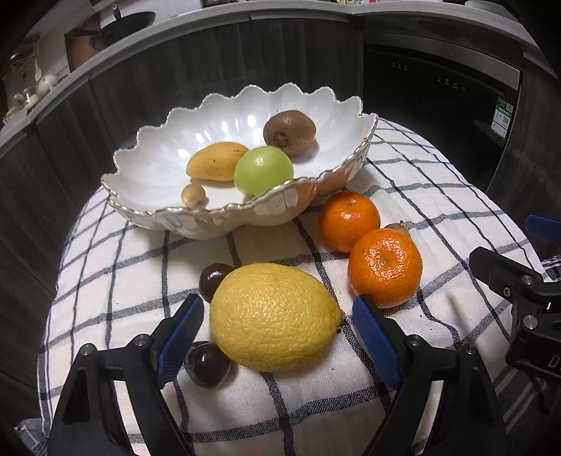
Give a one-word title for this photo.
Fruit

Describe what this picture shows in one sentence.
A black robotic gripper reaches toward a big yellow fruit on a table with a checked cloth, with other fruits lying nearby and in a white scalloped bowl.

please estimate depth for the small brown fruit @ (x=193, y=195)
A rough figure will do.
~19 centimetres

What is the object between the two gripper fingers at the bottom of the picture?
a large yellow citrus fruit

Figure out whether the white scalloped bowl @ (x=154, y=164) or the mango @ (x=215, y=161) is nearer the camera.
the mango

